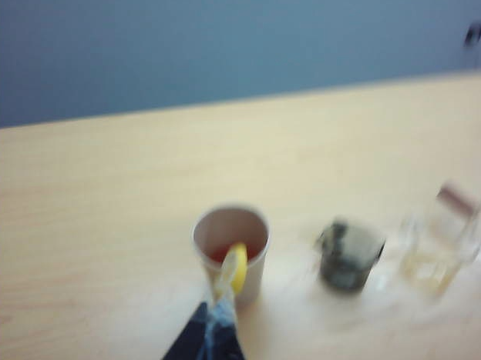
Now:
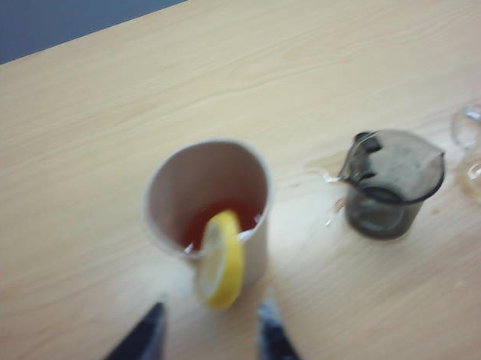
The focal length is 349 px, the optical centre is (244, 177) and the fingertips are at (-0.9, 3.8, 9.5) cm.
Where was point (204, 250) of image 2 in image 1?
[224, 265]
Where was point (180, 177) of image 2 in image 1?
[214, 224]
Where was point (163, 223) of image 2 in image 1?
[201, 246]
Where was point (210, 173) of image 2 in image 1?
[233, 224]
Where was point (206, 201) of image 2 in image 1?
[226, 240]
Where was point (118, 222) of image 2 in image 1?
[161, 246]
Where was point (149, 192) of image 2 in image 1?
[197, 227]
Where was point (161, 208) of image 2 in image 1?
[200, 238]
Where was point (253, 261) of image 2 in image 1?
[251, 283]
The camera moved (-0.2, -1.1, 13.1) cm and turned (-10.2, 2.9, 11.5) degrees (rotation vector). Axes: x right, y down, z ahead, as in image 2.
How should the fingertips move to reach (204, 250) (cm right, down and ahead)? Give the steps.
In image 1: (224, 265)
Lens distortion: small
Without the rotation = (224, 265) rotated by (10.2, -2.9, -11.5) degrees = (219, 206)
Parallax in y = 206 − 250 = -44 px
Pixels from centre = 206 − 177 = 29 px
Depth = (focal length × move down − pixels from centre × move ahead) / parallax = (349 × (-1.1) − 29 × 13.1) / (-44) = (-383.9 − 379.9) / (-44) = -763.8 / (-44) = 17.4 cm
Right of the camera = (x − centre x) × depth / focal length = (204 − 244) × 17.4 / 349 = -2.0 cm
Down from the camera = (y − centre y) × depth / focal length = (250 − 177) × 17.4 / 349 = 3.6 cm
From the fingertips = (right, down, depth) − fingertips = (-2.0, 3.6, 17.4) − (-0.9, 3.8, 9.5) = (-1.1, -0.2, 7.9) cm
Between the fingers? no
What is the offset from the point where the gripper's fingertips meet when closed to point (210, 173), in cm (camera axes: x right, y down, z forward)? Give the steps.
In image 1: (233, 224)
Lens distortion: small, but the parallax is too slight for a reliable depth
Depth ≈ 23.2 cm
Right of the camera = (x − centre x) × depth / focal length = (210 − 244) × 23.2 / 349 = -2.3 cm
Down from the camera = (y − centre y) × depth / focal length = (173 − 177) × 23.2 / 349 = -0.3 cm
From the fingertips = (right, down, depth) − fingertips = (-2.3, -0.3, 23.2) − (-0.9, 3.8, 9.5) = (-1.4, -4.1, 13.7) cm
Between the fingers? no
